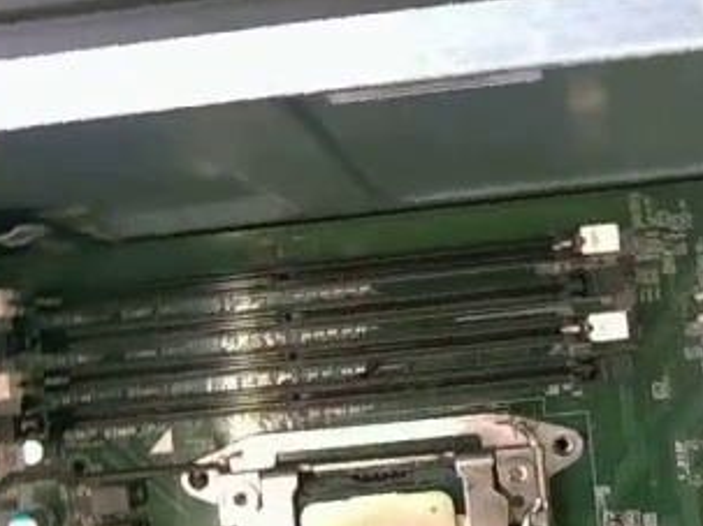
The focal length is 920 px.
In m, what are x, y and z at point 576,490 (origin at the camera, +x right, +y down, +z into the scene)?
(0.058, 0.058, 0.228)

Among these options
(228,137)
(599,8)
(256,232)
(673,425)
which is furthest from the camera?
(256,232)

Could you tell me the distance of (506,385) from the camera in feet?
0.758

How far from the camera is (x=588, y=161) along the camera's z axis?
19.8 cm

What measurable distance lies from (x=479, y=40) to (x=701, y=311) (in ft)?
0.533

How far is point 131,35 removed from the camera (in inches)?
3.62

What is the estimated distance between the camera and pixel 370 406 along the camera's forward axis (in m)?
0.237

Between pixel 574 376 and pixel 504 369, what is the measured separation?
0.70 inches

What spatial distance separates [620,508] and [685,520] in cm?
1.7

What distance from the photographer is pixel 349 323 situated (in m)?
0.239

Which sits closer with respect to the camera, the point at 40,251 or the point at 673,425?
the point at 673,425

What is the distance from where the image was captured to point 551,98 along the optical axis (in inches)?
5.74

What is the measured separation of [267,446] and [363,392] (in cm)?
2.9

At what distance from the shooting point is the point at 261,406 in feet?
0.792

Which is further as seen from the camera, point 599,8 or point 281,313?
point 281,313

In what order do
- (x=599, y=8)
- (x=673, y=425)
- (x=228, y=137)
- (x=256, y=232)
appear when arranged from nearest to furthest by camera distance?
(x=599, y=8) → (x=228, y=137) → (x=673, y=425) → (x=256, y=232)

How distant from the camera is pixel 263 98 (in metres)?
0.092

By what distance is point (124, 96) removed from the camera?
0.092 m

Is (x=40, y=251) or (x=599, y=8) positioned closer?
(x=599, y=8)

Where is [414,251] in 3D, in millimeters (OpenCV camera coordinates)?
(16, -3, 237)

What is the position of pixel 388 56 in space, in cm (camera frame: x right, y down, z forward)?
(0.4, -1.9, 8.8)

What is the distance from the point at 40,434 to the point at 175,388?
0.036 metres

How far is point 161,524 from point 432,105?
6.00 inches
